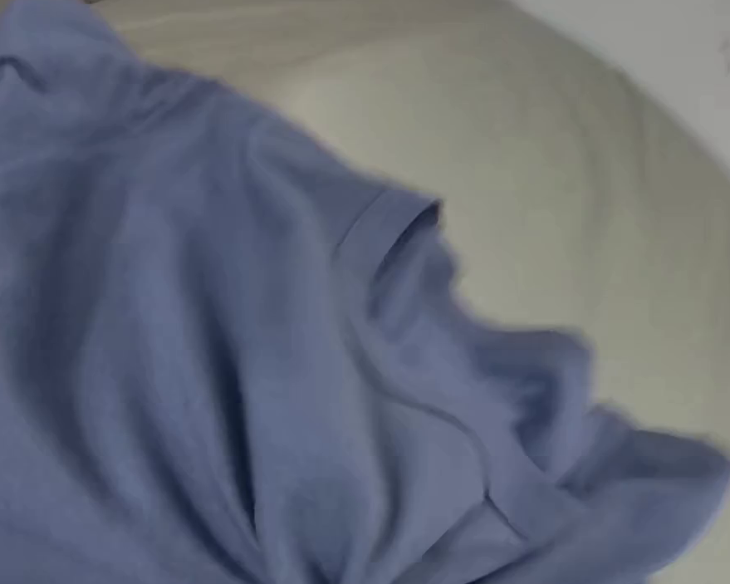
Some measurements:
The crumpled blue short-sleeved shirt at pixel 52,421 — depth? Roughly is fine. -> ~11cm
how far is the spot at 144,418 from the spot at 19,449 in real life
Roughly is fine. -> ~4cm
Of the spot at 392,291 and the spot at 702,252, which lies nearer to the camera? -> the spot at 392,291
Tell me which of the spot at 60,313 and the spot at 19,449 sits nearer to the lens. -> the spot at 19,449
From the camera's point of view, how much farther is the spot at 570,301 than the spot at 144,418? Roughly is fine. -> ~12cm
